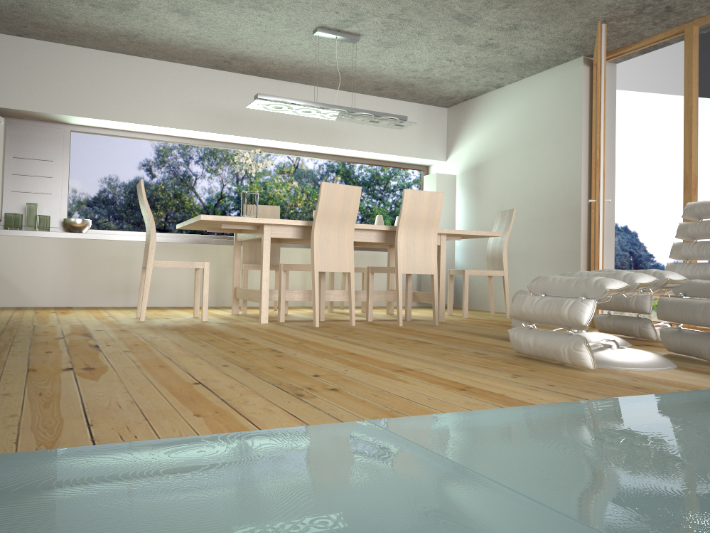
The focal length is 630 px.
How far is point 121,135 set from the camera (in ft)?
21.2

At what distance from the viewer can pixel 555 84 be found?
6124 mm

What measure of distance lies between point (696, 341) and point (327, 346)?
1783 millimetres

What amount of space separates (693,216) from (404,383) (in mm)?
3353

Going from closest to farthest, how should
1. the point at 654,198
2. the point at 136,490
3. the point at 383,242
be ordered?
the point at 136,490 → the point at 383,242 → the point at 654,198

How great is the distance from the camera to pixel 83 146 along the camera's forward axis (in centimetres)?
631

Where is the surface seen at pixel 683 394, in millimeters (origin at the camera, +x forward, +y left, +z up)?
(2165, -1121, -436)

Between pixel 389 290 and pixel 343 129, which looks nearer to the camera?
pixel 389 290

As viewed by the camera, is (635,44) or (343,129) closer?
(635,44)

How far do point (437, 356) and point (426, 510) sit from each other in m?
1.99

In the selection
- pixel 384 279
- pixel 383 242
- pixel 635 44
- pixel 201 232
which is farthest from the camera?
pixel 384 279

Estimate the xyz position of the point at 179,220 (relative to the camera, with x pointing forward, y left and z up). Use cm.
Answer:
(674, 188, 49)

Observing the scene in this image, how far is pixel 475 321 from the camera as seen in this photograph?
5.36m

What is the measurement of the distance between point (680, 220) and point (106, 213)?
19.2 m

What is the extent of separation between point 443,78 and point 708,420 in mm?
5390

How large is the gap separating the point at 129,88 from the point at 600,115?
14.2ft

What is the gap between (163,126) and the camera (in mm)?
6246

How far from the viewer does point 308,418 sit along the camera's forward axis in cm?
168

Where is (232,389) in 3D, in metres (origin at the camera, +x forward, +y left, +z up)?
(2.05, 0.40, -0.40)

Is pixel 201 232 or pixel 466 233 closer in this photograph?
pixel 466 233

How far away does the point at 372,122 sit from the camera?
18.3 feet

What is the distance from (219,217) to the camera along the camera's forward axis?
14.2ft

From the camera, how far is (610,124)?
5.97 meters
